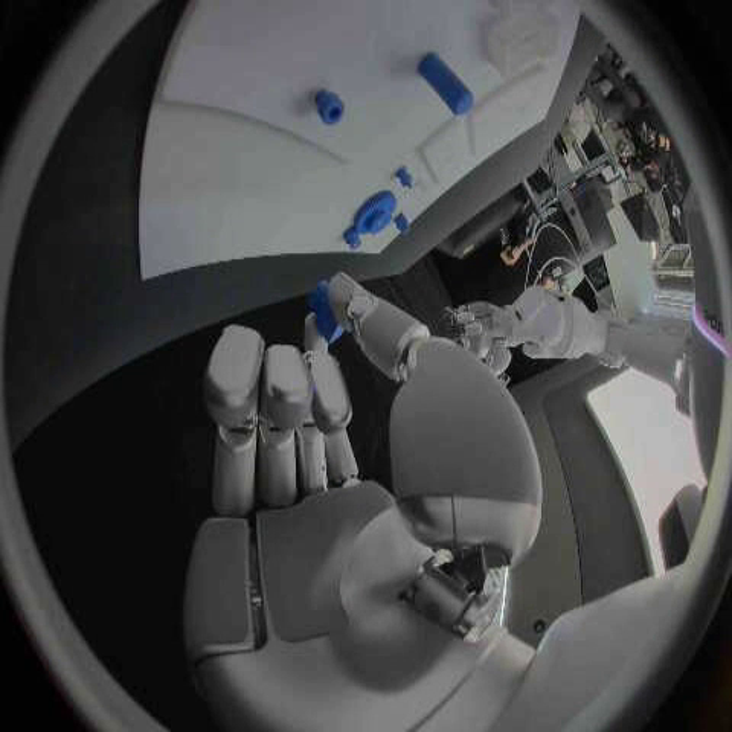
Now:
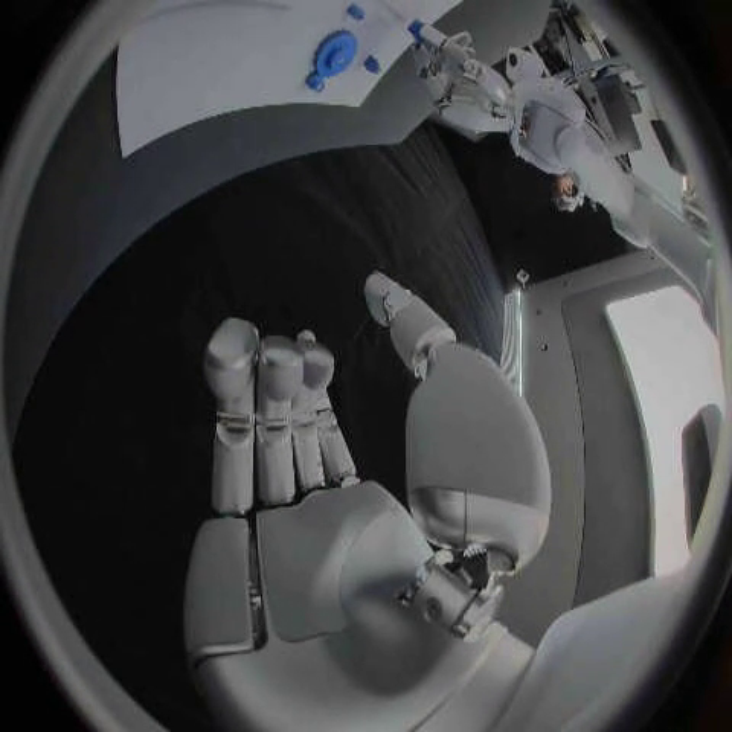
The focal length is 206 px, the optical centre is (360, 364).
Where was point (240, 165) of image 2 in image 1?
[261, 299]
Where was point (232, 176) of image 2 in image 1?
[252, 307]
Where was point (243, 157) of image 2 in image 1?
[265, 293]
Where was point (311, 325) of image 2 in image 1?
hidden
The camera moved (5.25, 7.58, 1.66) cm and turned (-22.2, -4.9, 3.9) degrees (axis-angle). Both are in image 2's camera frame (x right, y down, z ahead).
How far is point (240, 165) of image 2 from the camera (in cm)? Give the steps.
Same point in image 1: (261, 299)
Lens distortion: too large to triangulate
Depth ≈ 23.1 cm
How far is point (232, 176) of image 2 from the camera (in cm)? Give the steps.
Same point in image 1: (252, 307)
Lens distortion: too large to triangulate
Depth ≈ 23.7 cm
